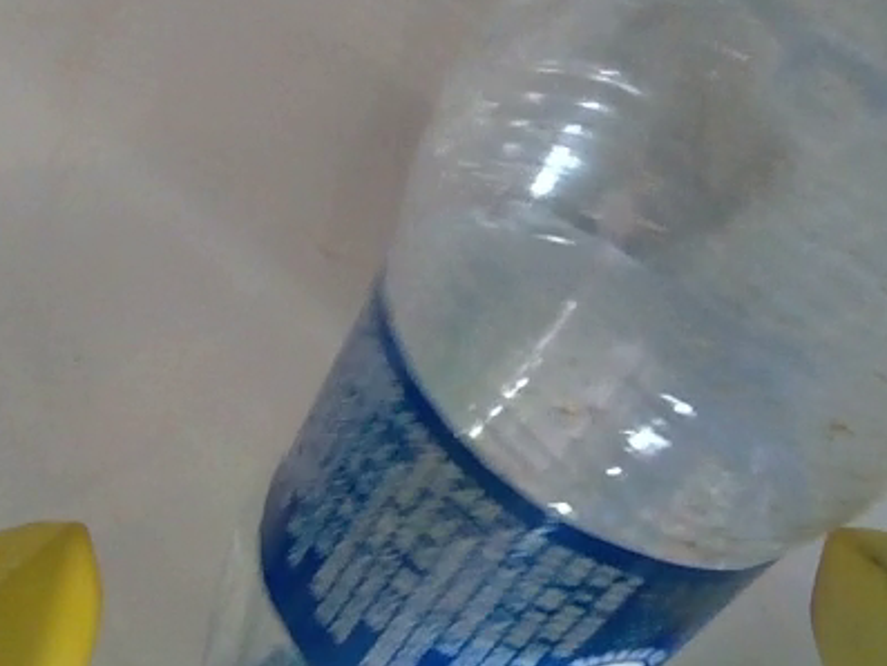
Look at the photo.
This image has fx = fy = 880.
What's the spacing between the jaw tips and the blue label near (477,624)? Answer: roughly 0.6 centimeters
